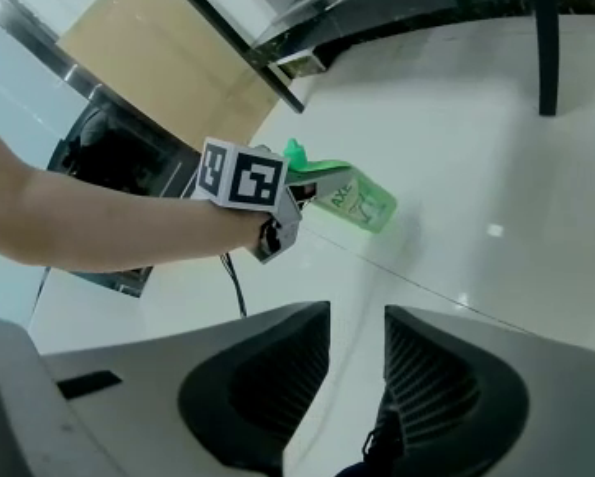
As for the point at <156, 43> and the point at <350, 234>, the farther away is the point at <156, 43>.
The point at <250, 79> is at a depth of 112 cm.
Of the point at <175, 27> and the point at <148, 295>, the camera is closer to the point at <175, 27>.
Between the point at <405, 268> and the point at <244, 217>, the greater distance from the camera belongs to the point at <405, 268>.
